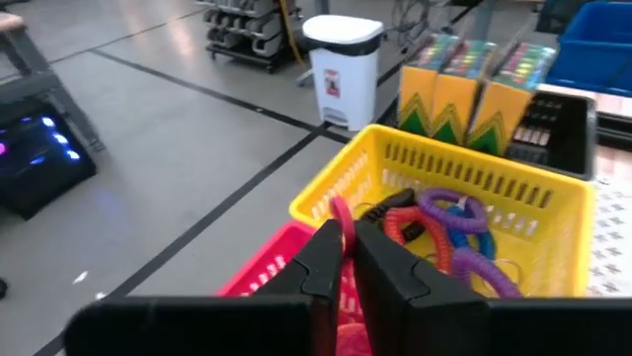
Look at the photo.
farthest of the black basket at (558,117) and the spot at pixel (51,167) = spot at pixel (51,167)
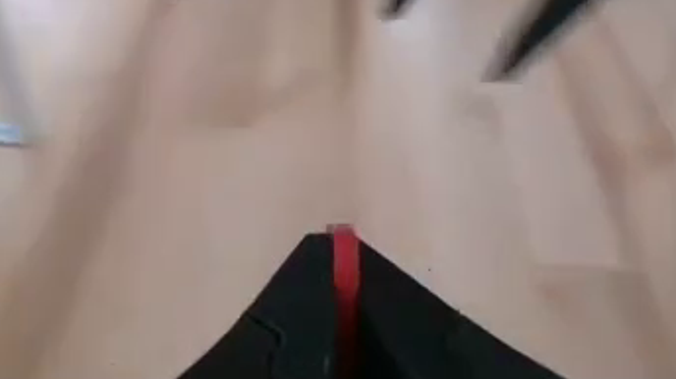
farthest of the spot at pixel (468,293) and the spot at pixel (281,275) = spot at pixel (468,293)
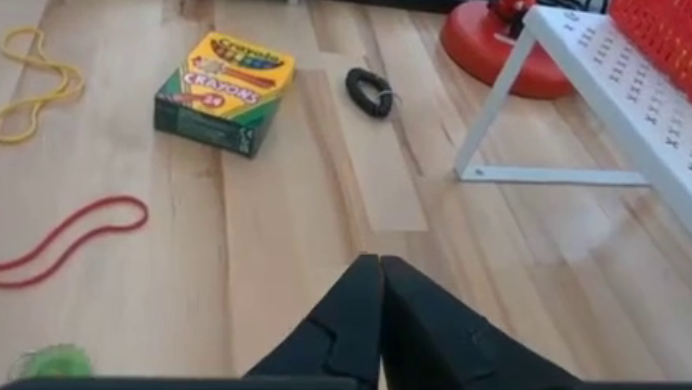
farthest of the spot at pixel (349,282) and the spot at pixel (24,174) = spot at pixel (24,174)
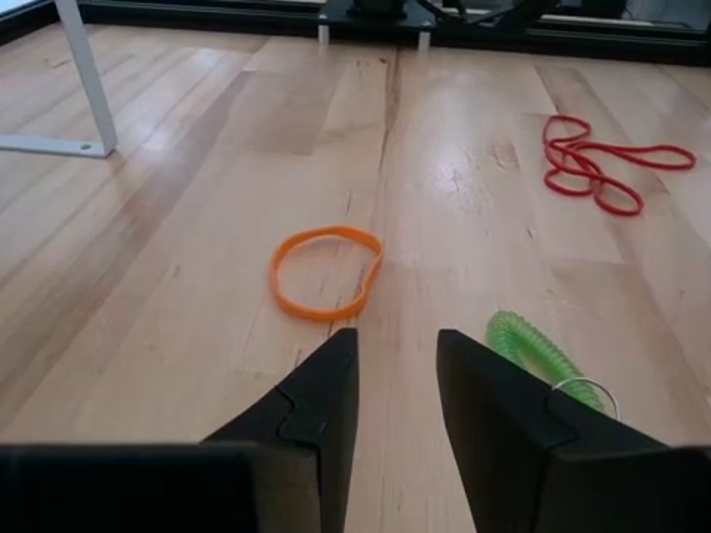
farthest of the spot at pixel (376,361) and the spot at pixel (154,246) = spot at pixel (154,246)
